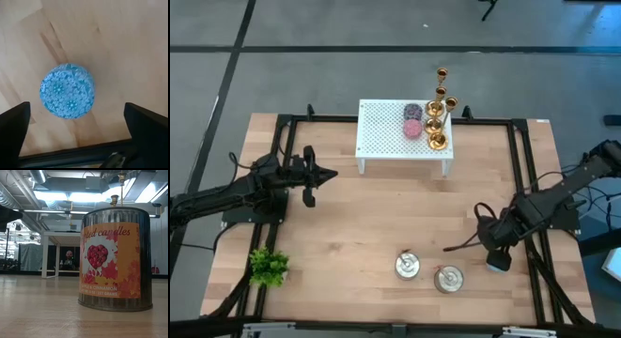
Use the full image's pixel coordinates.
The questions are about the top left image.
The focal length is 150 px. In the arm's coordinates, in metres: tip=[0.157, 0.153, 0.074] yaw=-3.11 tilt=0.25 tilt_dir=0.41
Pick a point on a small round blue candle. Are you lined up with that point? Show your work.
Small round blue candle: at (67, 91)
Where the gripper would land: (85, 83)
Offset right in the image ≈ -0.017 m
Offset up in the image ≈ -0.009 m
Image right, in the arm's axes = (cos(yaw), sin(yaw)) = (cos(-3.11), sin(-3.11)) = (-1.000, -0.032)
Image up, in the arm's axes = (-sin(yaw), cos(yaw)) = (0.032, -1.000)
Move = offset right * image right + offset up * image up = -0.017 * (-1.000, -0.032) + (-0.009) * (0.032, -1.000) = (0.017, 0.010) m
Target = tip + move = (0.157, 0.153) + (0.017, 0.010) = (0.174, 0.163) m
Length of the move = sqrt(0.017^2 + 0.010^2) = 0.01972 m
Lined up (within 0.02 m)? 0.01972 < 0.02, so yes
